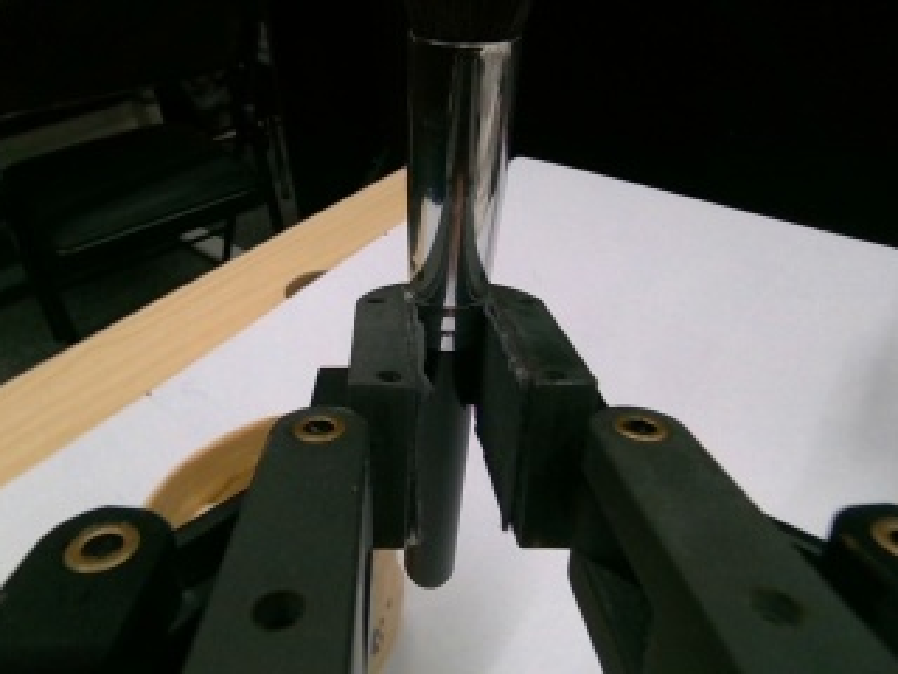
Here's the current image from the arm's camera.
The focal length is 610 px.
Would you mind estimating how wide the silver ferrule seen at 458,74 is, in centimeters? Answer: 1.4 centimeters.
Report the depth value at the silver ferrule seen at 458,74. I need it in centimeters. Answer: 7.6 centimeters.
